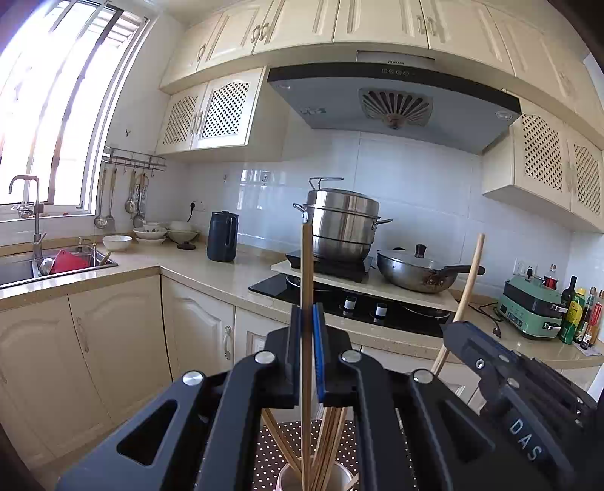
<question>Estimate the true distance between the point at x=372, y=185 and the point at x=326, y=273.</question>
<answer>Approximately 55.1 centimeters.</answer>
<question>Find the depth of the point at x=270, y=261.</question>
<answer>Approximately 116.9 centimeters.</answer>
<question>Estimate, in the real 3D scene, the distance from the point at x=270, y=261 to the point at x=365, y=286.</question>
<answer>Approximately 59.2 centimeters.</answer>
